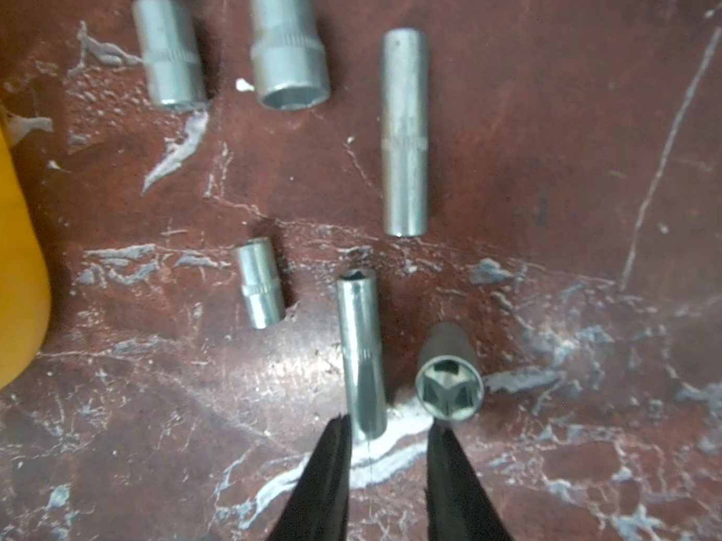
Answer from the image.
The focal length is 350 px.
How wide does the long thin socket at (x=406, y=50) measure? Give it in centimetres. 1.1cm or so.
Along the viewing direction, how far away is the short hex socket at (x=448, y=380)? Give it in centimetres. 9.3cm or so.
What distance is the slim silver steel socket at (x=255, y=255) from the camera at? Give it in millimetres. Maybe 103mm.
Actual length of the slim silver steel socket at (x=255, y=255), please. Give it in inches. 1.0in.
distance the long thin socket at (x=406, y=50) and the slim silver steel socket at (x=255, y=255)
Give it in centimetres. That's roughly 6.6cm.
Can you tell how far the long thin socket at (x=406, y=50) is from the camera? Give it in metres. 0.084m.
